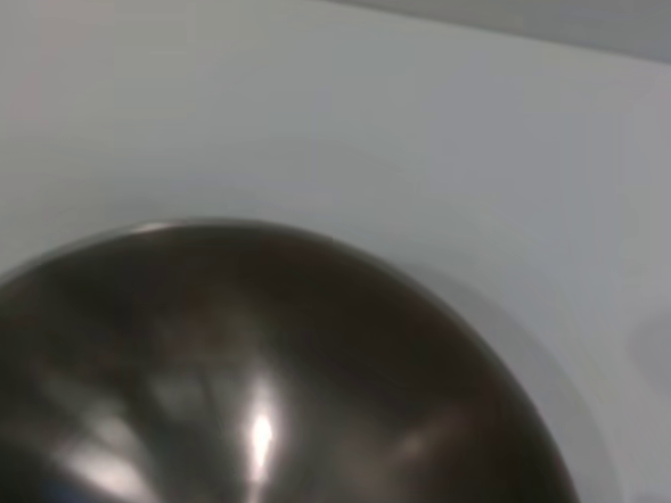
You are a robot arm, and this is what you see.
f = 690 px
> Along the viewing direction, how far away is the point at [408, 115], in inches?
approximately 14.9 in
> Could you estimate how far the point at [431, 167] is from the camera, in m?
approximately 0.362 m
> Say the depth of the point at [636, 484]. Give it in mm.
approximately 295 mm
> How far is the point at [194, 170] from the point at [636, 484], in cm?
approximately 25.3 cm
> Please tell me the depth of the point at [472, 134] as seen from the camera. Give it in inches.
approximately 14.6 in
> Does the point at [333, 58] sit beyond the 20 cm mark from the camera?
yes
